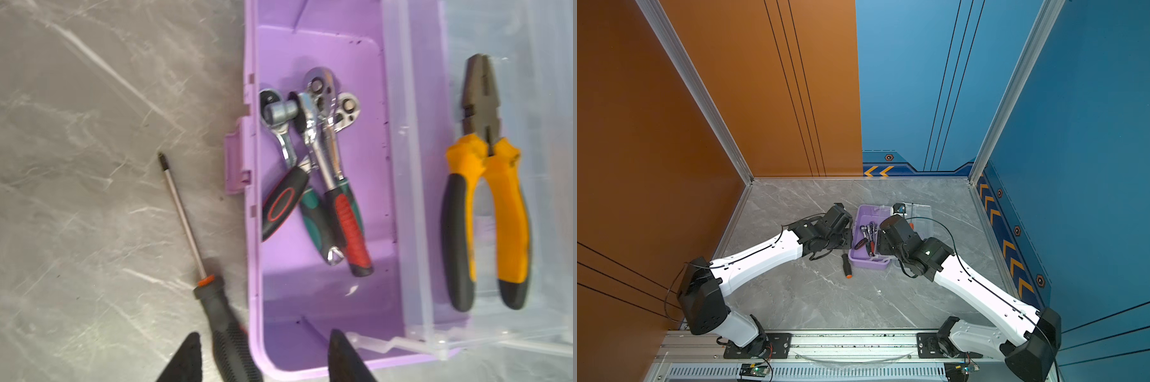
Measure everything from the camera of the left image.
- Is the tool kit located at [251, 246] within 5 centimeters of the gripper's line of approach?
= Yes.
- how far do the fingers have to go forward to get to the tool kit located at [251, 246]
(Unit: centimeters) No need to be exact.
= 8
